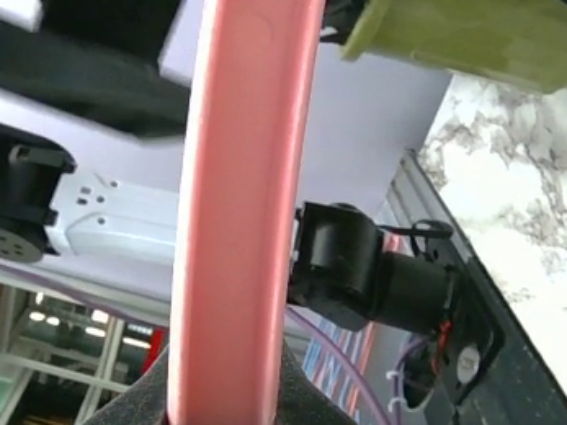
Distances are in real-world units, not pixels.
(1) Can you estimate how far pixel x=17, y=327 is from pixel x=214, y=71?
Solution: 293.1 centimetres
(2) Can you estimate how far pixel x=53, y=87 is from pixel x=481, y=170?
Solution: 45.5 centimetres
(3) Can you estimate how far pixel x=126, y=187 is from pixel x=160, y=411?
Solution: 43.5 centimetres
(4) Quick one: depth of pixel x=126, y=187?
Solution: 51.0 centimetres
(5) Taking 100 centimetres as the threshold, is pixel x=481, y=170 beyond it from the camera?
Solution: No
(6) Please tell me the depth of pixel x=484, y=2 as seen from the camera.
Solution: 37.5 centimetres
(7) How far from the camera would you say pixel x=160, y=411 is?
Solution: 9.1 centimetres
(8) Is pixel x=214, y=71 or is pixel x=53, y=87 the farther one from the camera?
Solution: Pixel x=53, y=87
